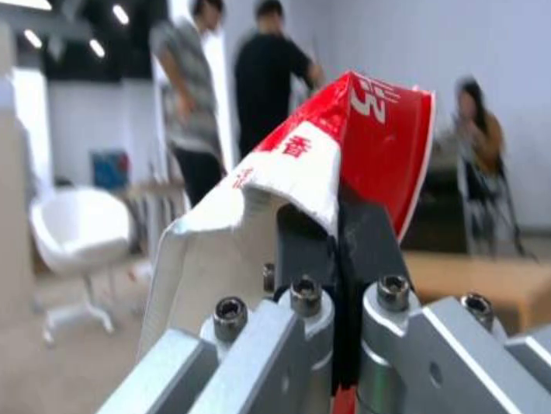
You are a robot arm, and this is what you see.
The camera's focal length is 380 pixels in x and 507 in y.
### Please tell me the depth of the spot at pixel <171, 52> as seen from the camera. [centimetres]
240.2

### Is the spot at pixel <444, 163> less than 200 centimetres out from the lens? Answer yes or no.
No.

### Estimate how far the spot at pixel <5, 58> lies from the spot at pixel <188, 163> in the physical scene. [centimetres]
211.5

